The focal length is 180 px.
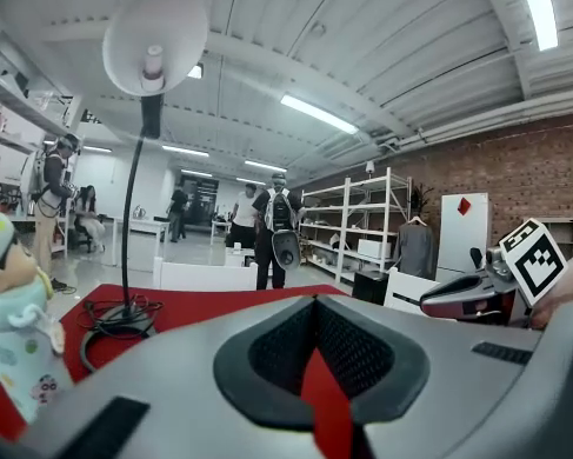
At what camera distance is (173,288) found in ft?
1.847

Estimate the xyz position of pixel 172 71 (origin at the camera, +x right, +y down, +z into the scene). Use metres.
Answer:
(-0.181, -0.226, 0.185)

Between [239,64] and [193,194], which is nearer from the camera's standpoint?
[239,64]

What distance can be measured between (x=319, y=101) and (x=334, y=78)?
55.1cm

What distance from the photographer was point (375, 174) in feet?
10.604

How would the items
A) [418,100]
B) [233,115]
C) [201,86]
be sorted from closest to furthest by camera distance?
[418,100] → [201,86] → [233,115]

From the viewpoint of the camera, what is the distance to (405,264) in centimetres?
204.5

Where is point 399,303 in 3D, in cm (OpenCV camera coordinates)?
(52.5, 36.8, 72.3)

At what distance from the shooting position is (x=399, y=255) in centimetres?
217.1

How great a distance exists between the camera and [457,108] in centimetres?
145.2

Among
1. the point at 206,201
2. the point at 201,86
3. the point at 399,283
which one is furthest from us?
the point at 206,201

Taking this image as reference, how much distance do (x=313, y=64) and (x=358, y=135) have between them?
4.984 feet

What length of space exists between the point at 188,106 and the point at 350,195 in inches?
152.26

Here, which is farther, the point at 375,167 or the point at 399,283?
the point at 375,167

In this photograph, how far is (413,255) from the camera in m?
1.952

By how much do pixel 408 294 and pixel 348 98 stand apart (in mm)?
2381

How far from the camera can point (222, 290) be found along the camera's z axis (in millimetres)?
630

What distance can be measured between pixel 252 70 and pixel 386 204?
260.9 centimetres

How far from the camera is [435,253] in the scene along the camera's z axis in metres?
1.874

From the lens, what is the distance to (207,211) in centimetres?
529.0

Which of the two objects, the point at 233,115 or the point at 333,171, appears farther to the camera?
the point at 333,171

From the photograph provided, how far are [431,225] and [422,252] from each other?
627 millimetres

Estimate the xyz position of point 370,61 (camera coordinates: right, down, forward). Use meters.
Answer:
(0.869, -1.849, 1.311)
